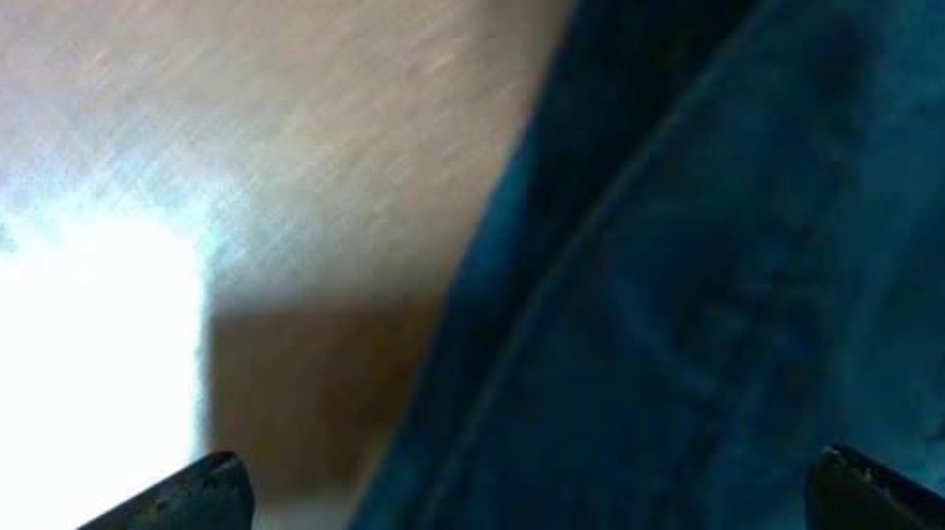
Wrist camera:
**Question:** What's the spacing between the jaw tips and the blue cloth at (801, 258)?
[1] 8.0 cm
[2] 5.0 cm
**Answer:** [1]

